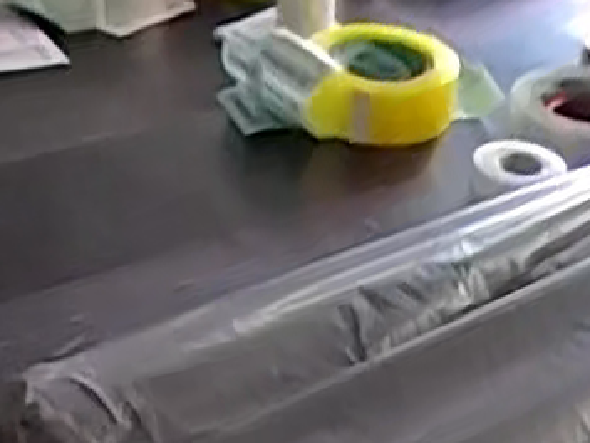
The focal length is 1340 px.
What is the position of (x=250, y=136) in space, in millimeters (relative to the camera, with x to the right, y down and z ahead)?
(-35, -66, 1062)

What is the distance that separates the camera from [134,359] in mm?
645

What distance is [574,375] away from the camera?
0.64 metres

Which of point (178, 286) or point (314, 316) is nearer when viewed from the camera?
point (314, 316)

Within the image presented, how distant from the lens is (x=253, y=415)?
0.62 metres

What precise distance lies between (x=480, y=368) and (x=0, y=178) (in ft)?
1.55

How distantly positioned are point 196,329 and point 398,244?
0.12 metres

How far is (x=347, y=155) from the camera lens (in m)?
1.07

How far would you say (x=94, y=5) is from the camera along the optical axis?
139.4 cm

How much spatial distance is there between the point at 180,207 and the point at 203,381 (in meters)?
0.44

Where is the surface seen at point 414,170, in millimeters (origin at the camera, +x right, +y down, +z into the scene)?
(95, -41, 1062)

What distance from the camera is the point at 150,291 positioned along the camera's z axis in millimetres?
870

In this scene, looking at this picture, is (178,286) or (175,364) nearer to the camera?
(175,364)

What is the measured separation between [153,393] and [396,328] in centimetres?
13.0

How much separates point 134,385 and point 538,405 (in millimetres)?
189

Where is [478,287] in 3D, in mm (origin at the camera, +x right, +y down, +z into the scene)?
(99, 36, 716)

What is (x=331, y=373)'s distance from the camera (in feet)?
2.11

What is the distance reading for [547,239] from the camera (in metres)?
0.76

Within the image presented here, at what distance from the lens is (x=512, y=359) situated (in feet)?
2.09

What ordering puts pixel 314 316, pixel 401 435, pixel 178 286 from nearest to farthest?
1. pixel 401 435
2. pixel 314 316
3. pixel 178 286

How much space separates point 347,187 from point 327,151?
35mm

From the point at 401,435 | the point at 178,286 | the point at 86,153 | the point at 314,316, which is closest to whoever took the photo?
the point at 401,435
